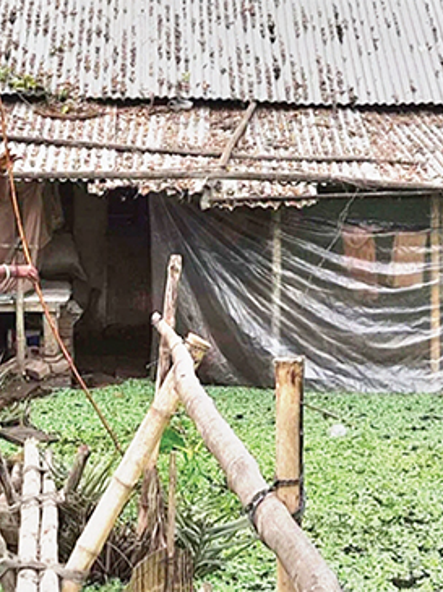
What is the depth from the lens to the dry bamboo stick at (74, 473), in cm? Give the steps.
Edges: (86, 445), (66, 497)
Real span across the view ≈ 25.9 cm
Span in the image = √((86 - 66)² + (497 - 445)²) = 56 px
Focal length ≈ 970 px
Distance from the camera = focal length × real span / span in the image = 970 × 25.9 / 56 = 448.6 cm
